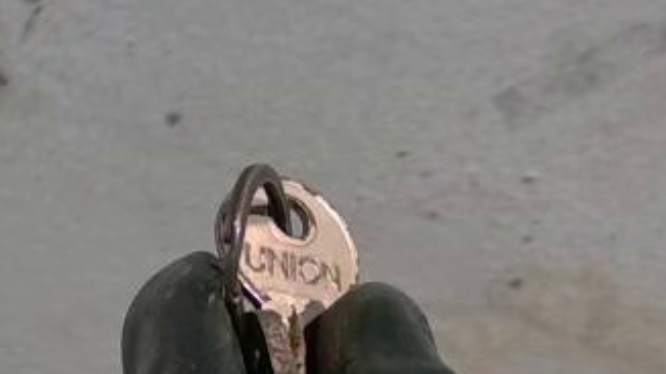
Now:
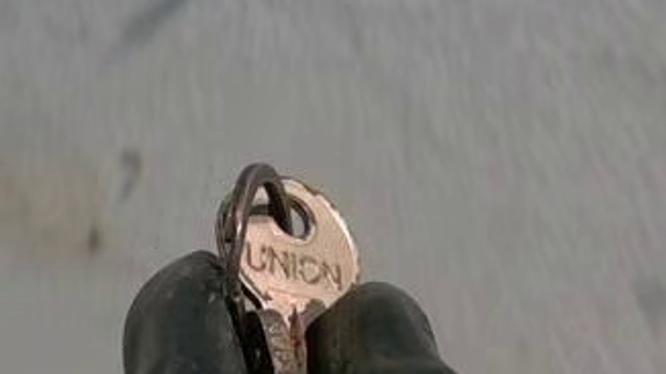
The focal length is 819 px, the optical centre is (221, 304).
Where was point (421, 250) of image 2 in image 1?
[310, 69]
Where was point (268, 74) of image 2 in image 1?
out of view
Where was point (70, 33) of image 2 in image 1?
out of view
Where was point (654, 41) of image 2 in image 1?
out of view
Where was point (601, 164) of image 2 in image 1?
out of view
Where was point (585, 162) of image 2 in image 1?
out of view
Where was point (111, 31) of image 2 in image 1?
out of view
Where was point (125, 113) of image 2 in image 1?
out of view
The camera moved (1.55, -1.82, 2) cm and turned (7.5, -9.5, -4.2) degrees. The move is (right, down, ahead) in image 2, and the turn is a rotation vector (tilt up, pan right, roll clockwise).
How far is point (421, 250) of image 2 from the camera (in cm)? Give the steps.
Same point in image 1: (310, 69)
Lens distortion: small
With the camera's turn undone = (310, 69) rotated by (-7.5, 9.5, 4.2) degrees = (460, 188)
Disparity in y = 188 − 250 = -62 px
Pixels from centre = 188 − 304 = -116 px
Depth = (focal length × move down − pixels from centre × move ahead) ÷ disparity = (819 × (-1.82) − (-116) × 2) ÷ (-62) = (-1490.58 − (-232)) ÷ (-62) = -1258.58 ÷ (-62) = 20.3 cm
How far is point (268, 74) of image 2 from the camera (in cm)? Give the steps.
Same point in image 1: out of view, so can't triangulate
Depth by eye ≈ 20.4 cm
